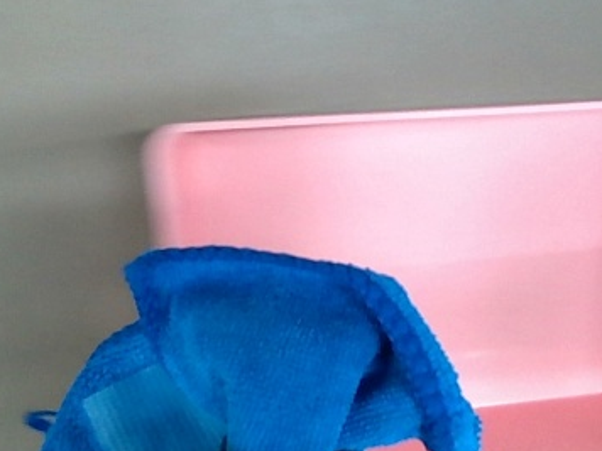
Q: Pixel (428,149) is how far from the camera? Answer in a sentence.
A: Seen from the camera, pixel (428,149) lies at a depth of 42.0 cm.
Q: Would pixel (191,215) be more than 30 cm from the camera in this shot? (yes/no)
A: yes
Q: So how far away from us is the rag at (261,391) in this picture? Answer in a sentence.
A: Along the camera's viewing axis, the rag at (261,391) is 13.9 cm out.
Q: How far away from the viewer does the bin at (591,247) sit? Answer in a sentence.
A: The bin at (591,247) lies at roughly 45.1 cm from the camera.
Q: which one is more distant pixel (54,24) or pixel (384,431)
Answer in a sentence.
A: Of pixel (54,24) and pixel (384,431), the more distant from the viewpoint is pixel (54,24).
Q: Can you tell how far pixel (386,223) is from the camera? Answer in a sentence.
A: In this image, the depth of pixel (386,223) is roughly 42.9 cm.
